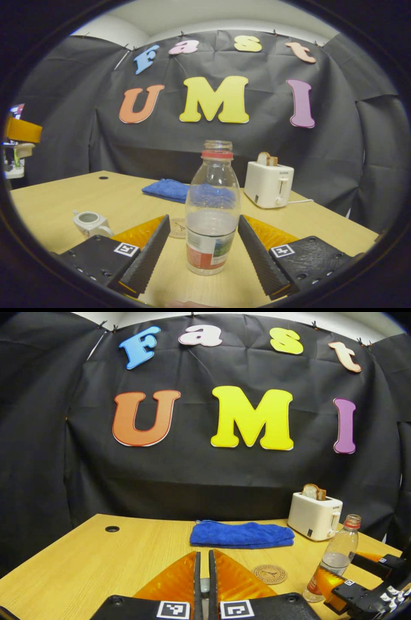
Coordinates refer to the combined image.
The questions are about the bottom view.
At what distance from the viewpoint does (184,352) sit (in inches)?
29.34

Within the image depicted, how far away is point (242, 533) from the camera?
1.789 feet

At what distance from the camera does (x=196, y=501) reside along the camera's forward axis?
0.693m

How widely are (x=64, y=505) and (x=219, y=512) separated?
695 mm

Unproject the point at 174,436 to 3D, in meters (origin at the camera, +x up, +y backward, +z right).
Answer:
(0.130, -0.700, -0.121)

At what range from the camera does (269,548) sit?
0.482 m

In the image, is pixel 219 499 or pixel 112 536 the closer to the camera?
pixel 112 536

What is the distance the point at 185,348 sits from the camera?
745 mm

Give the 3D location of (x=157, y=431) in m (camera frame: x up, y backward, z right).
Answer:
(0.160, -0.702, -0.191)

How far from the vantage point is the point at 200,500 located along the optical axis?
69.2 cm

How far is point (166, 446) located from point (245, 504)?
40.3 cm

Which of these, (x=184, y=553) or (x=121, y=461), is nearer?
(x=184, y=553)

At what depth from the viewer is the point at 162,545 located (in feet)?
1.597

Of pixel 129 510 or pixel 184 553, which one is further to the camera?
pixel 129 510

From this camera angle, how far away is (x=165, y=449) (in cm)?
69.4

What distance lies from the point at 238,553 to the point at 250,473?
34.6cm

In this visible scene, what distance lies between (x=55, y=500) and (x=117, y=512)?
30.6 cm
